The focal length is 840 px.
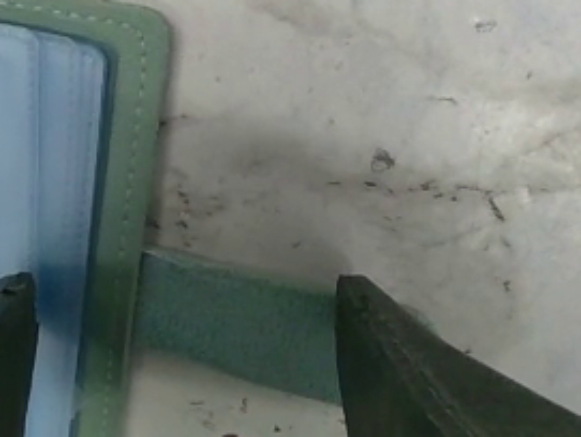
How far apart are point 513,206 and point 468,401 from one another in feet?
0.200

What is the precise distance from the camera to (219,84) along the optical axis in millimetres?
139

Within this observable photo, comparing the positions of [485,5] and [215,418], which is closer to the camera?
[485,5]

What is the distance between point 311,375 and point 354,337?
3.4 cm

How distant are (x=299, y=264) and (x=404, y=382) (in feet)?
0.185

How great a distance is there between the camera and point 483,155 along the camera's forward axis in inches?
5.59

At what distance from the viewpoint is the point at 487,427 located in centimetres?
8.5

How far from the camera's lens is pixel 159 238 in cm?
15.2

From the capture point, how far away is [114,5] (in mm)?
133

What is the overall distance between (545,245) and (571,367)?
0.085 feet

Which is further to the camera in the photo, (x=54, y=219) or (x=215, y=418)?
(x=215, y=418)

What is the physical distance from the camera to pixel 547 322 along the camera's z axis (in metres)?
0.155

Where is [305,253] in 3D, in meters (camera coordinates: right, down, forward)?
(0.002, 0.006, 0.152)

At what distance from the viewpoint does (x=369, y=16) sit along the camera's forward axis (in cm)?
13.3

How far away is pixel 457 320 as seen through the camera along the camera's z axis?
0.156 m

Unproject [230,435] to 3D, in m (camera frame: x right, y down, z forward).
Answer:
(-0.012, 0.044, 0.170)

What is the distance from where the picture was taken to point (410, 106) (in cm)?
13.9

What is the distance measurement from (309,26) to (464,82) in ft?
0.086

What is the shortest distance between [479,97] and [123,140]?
0.194ft

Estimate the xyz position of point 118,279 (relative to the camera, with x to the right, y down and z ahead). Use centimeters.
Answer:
(-3.2, 1.1, 15.3)
